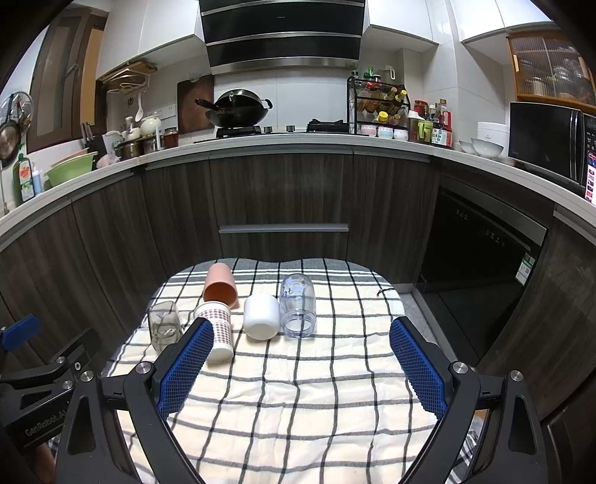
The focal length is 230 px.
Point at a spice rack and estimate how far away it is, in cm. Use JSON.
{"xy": [357, 84], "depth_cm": 100.6}
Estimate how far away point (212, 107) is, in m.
0.788
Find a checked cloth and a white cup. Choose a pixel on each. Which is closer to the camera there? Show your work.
Checked cloth: at (323, 407), depth ≈ 27.7 cm
White cup: at (261, 308), depth ≈ 38.5 cm
Compare the depths: 27.7 < 38.5
Answer: checked cloth
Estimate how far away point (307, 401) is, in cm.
28.6
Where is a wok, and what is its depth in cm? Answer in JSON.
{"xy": [238, 108], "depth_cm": 87.2}
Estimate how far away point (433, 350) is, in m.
0.078
